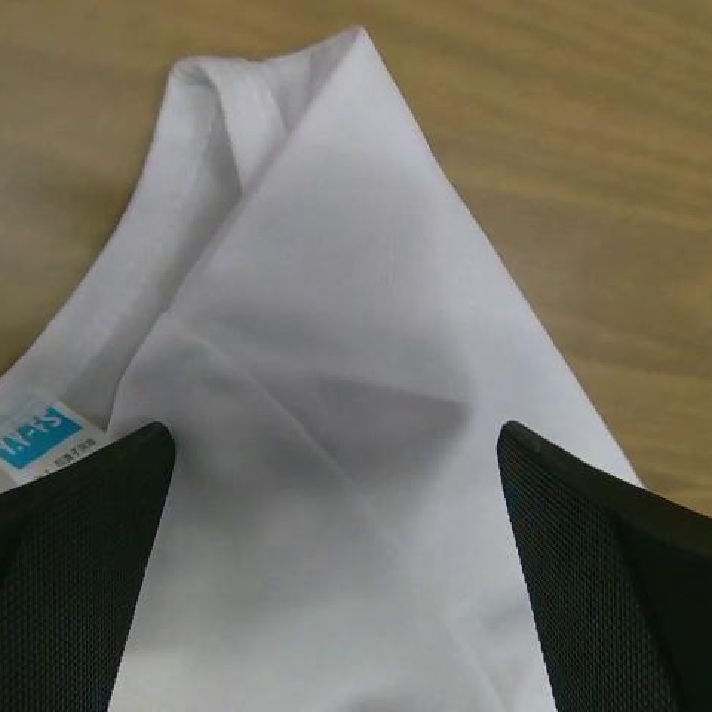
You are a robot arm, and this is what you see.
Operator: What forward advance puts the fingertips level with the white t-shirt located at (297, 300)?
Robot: 0.033 m
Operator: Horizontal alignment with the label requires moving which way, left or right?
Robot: left
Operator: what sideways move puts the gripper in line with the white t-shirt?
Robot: 0.009 m left
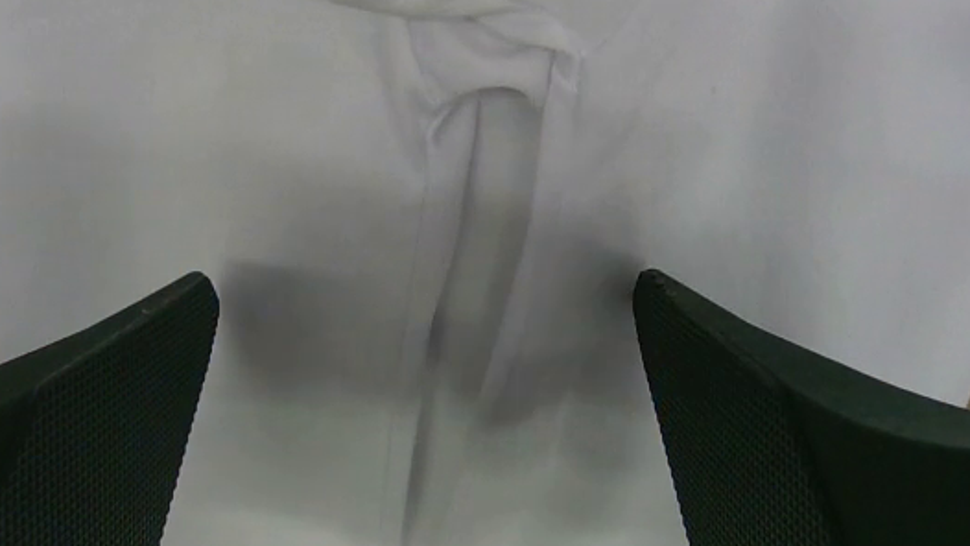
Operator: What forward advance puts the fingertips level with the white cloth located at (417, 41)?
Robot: 0.038 m
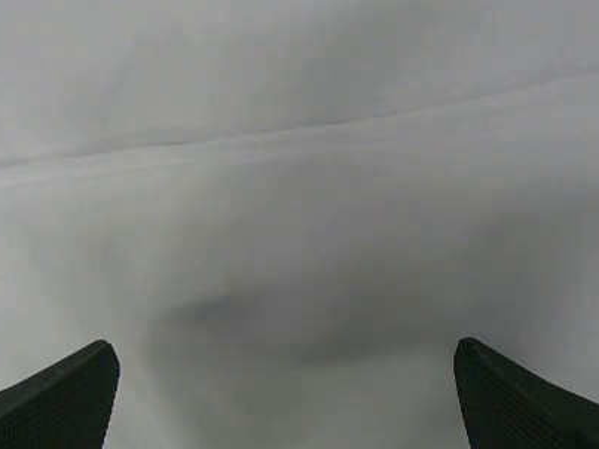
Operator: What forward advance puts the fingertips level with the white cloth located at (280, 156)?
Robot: 0.044 m
